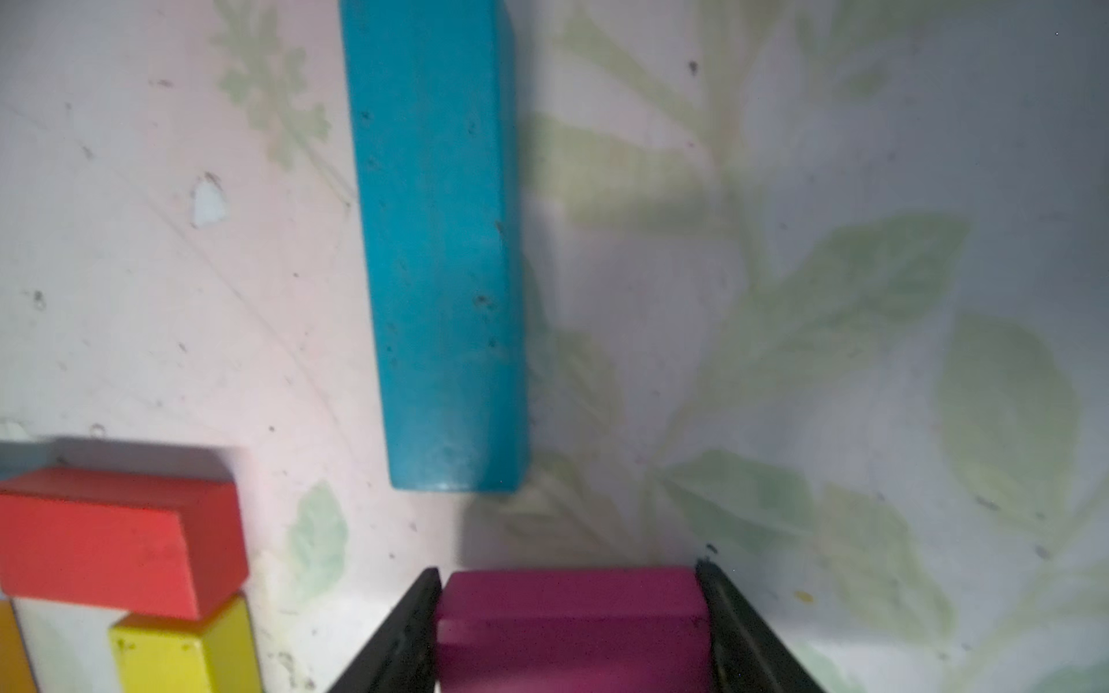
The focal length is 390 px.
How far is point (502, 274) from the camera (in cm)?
7.4
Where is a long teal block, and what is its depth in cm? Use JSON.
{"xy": [429, 51], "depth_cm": 6.9}
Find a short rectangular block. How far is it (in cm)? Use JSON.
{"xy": [113, 540], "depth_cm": 9.7}
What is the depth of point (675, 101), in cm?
7.8
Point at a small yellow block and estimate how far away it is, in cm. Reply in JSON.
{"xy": [175, 655], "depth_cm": 10.3}
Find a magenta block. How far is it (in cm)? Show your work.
Position in the image: (533, 631)
Endpoints: (436, 630), (709, 630)
Apparent size = 709 - 436 = 273 px
Physical size: about 5.7 cm
Distance from the camera = focal length * physical size / apparent size = 390 * 5.7 / 273 = 8.1 cm
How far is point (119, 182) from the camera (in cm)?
9.6
